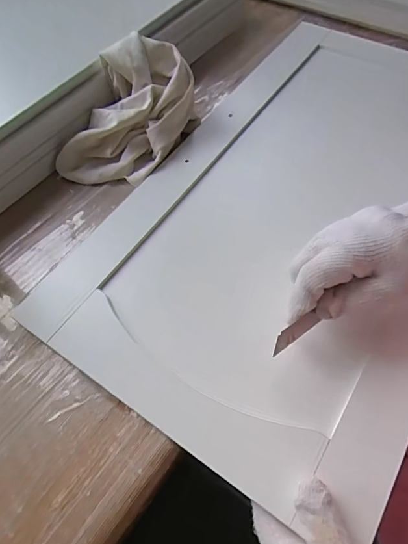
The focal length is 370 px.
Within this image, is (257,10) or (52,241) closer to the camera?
(52,241)

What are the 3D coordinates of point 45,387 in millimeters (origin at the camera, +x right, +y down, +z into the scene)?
(-136, 99, 313)

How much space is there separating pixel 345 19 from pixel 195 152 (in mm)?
372

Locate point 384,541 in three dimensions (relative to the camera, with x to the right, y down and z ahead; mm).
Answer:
(157, 235, 314)

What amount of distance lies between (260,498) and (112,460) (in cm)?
11.5

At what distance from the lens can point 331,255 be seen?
0.266 m

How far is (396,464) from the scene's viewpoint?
0.265m

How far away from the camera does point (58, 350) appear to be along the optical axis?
0.318m

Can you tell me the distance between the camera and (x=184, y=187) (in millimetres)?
415

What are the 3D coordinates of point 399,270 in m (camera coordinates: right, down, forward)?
(0.137, -0.001, 0.257)

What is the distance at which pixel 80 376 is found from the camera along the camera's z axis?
313 millimetres

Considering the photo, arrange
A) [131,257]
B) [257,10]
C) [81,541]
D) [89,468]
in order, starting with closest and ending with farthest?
[81,541] < [89,468] < [131,257] < [257,10]

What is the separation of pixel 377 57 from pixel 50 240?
0.507 meters

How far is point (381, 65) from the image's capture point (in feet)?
1.707

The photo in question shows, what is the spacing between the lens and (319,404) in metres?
0.294

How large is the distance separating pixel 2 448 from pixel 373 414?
29.7cm

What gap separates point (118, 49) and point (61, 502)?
442 millimetres

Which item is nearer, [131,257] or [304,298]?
[304,298]

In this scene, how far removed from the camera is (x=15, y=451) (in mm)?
289

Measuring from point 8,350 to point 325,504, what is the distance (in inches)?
11.20

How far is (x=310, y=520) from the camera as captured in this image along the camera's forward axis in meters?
0.235

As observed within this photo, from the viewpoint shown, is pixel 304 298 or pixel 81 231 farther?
pixel 81 231

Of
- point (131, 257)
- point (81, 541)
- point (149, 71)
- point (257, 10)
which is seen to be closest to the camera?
point (81, 541)
